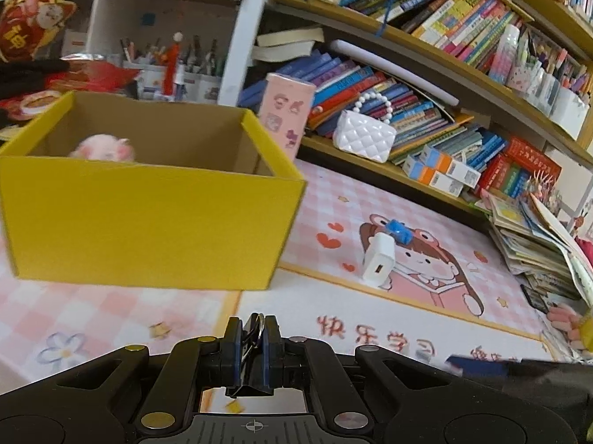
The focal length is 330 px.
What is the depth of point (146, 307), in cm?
25.8
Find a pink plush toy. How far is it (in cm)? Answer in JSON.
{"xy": [104, 150], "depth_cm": 24.9}
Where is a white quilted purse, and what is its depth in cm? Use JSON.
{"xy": [365, 139], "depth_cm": 62.8}
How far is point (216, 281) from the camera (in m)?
0.29
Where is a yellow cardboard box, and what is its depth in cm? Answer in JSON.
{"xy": [149, 223], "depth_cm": 23.4}
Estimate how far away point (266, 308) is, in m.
0.29
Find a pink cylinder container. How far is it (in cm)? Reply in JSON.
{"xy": [285, 115], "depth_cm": 51.1}
